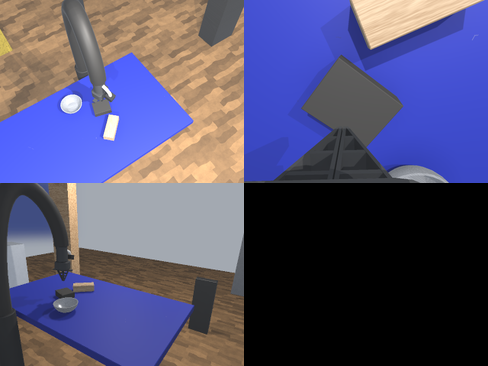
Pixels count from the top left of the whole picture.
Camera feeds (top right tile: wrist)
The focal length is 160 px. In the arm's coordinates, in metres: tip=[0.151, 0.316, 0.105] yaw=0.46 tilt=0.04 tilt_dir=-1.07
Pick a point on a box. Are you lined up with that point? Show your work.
Box: pixel (352, 101)
Going straight down, the gripper lands at: (347, 103)
Offset right in the image ~ 0.005 m
Offset up in the image ~ 0.002 m
Image right, in the arm's axes = (cos(yaw), sin(yaw)) = (cos(0.46), sin(0.46)) = (0.896, 0.444)
Image up, in the arm's axes = (-sin(yaw), cos(yaw)) = (-0.444, 0.896)
Move = offset right * image right + offset up * image up = 0.005 * (0.896, 0.444) + 0.002 * (-0.444, 0.896) = (0.004, 0.004) m
Goal = tip + move = (0.151, 0.316) + (0.004, 0.004) = (0.155, 0.320) m
Length of the move = sqrt(0.004**2 + 0.004**2) = 0.006 m
Lined up (within 0.02 m)? 0.006 < 0.02, so yes
